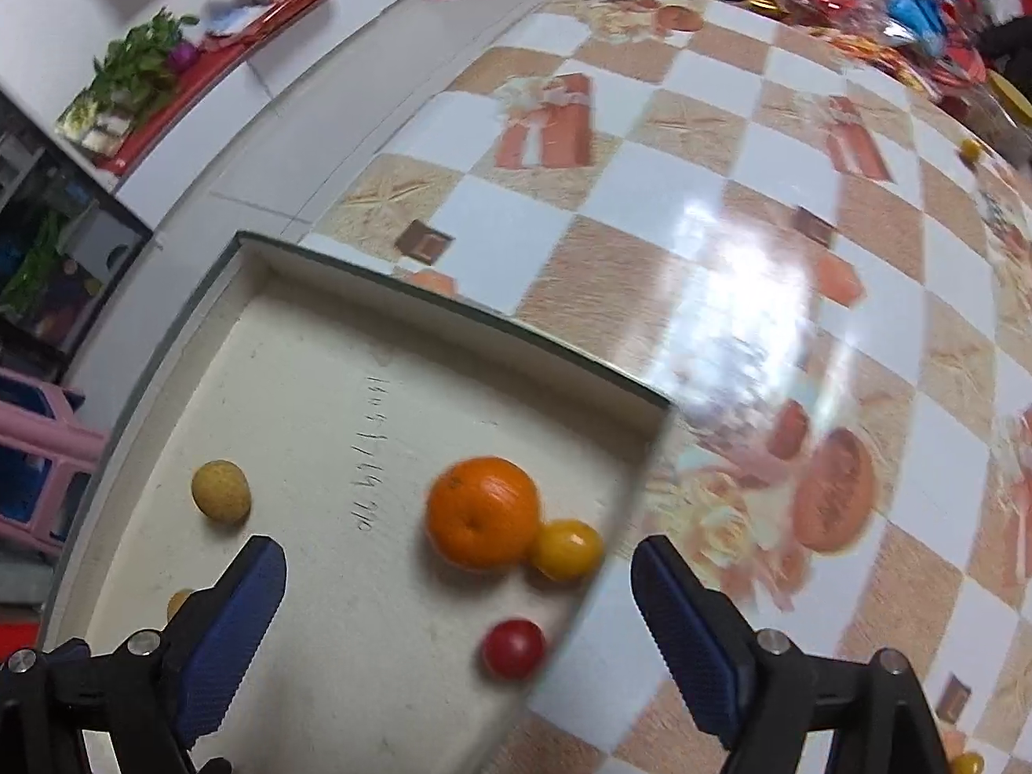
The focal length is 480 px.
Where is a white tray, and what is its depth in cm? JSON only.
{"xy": [361, 718], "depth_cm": 16.0}
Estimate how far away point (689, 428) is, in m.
0.17
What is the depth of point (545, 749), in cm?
14.7
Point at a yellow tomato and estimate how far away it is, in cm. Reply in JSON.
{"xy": [567, 551], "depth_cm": 15.0}
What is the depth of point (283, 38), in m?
1.08
